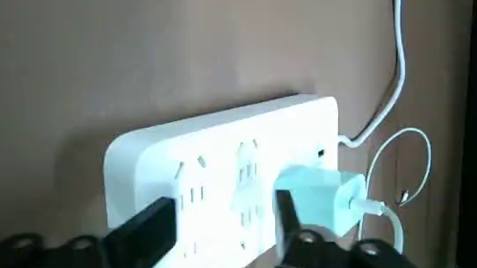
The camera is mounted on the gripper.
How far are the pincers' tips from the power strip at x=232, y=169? 2.9 cm
